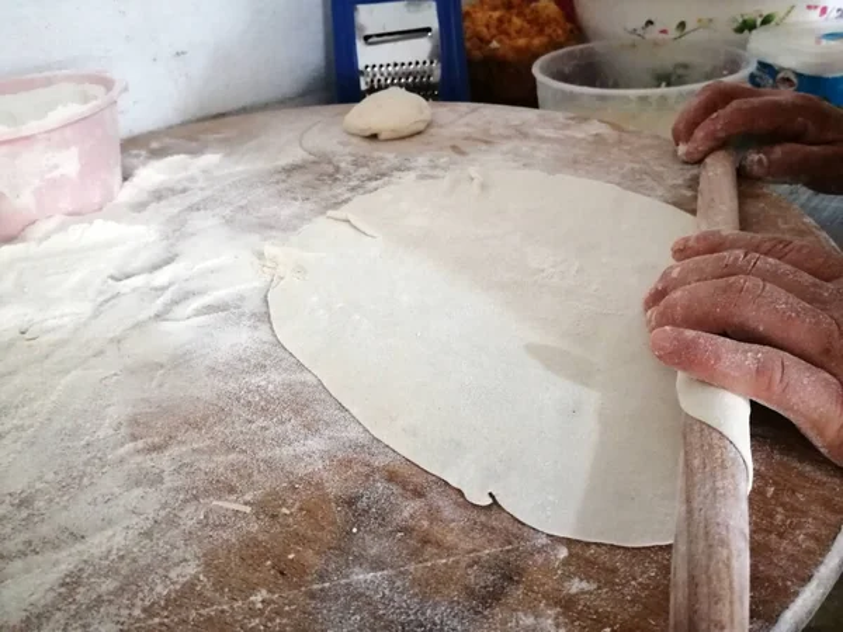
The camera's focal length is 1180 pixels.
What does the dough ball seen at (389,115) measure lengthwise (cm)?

About 9.3 centimetres

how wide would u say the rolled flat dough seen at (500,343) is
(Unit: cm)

About 34.5 centimetres

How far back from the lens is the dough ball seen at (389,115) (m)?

About 1.249 metres

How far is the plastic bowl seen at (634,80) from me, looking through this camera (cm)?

About 141.6 centimetres

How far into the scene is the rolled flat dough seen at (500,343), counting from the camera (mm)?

About 928 millimetres

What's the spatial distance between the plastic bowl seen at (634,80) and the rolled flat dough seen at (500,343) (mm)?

About 605 millimetres

